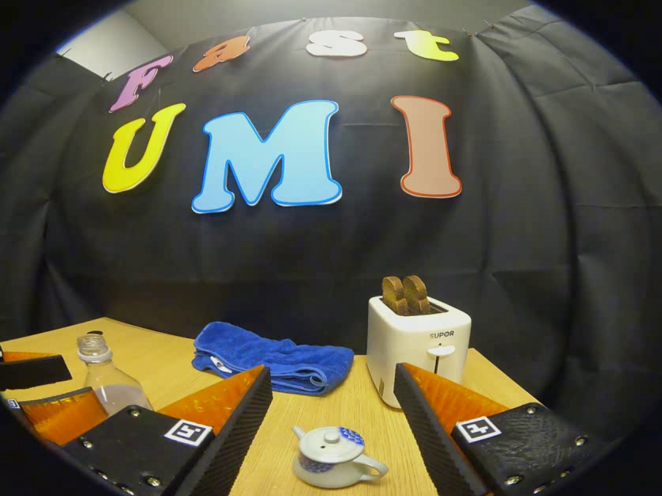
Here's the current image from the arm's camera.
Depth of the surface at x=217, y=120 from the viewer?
51.5 cm, roughly.
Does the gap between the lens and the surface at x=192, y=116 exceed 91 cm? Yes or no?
No.
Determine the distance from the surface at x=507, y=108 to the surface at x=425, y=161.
I'd say 37.3 cm.
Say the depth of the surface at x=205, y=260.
Looks like 50.7 cm.
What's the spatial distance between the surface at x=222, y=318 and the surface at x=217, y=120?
About 54.6 cm.
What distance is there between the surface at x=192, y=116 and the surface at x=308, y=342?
It's about 71.7 cm.
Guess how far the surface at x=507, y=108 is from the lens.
I'd estimate 48.7 cm.
